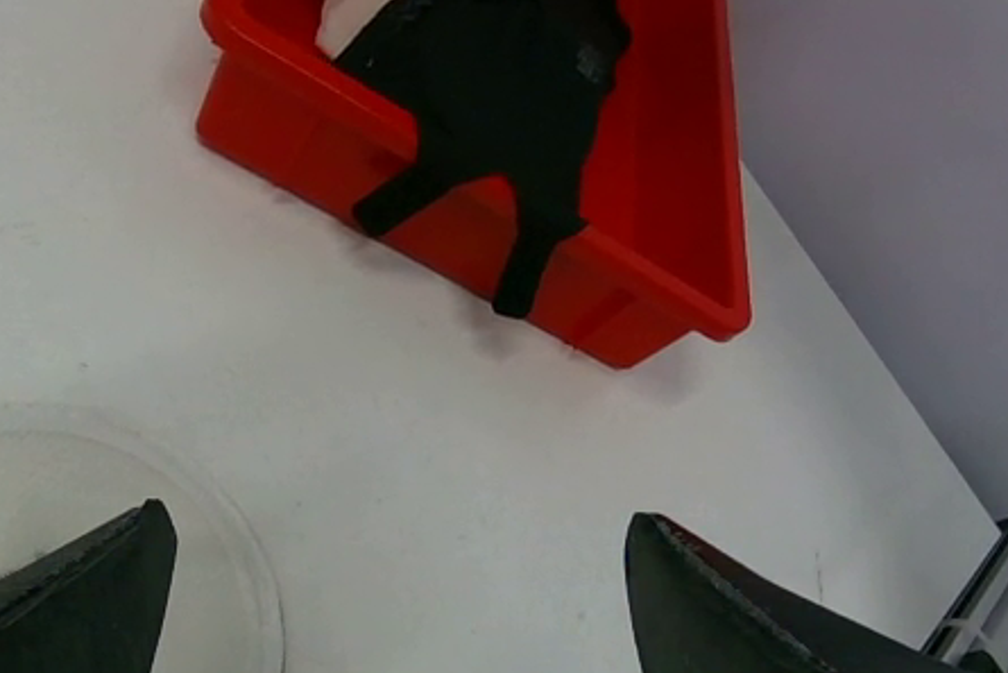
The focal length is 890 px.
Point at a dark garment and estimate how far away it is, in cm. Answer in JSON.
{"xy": [504, 44], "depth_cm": 50.3}
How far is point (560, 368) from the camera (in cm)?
47.2
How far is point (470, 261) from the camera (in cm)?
43.9
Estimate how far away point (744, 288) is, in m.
0.456
